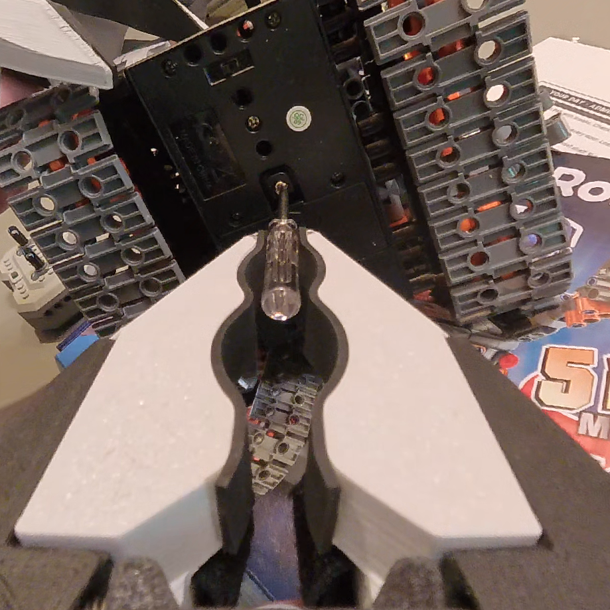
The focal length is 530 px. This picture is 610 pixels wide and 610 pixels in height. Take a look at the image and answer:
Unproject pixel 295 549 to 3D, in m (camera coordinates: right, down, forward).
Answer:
(-0.004, 0.076, 0.170)

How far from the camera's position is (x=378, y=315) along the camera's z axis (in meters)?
0.101

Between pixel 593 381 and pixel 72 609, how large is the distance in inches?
6.37

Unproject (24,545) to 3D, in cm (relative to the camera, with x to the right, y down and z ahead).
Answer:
(-3.3, 2.8, 6.2)

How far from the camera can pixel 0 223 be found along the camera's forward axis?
64.8 centimetres

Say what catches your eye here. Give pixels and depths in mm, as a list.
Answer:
- tiny screwdriver [277, 269]: 123 mm

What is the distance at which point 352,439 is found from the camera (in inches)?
3.02

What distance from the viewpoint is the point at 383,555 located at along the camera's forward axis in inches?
2.78

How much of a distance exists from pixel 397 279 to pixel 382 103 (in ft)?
0.179

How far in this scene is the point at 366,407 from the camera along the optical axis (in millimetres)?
82

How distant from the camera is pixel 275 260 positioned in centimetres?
12.5

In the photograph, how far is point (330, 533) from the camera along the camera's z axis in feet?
0.250

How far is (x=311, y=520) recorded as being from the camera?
0.268 ft
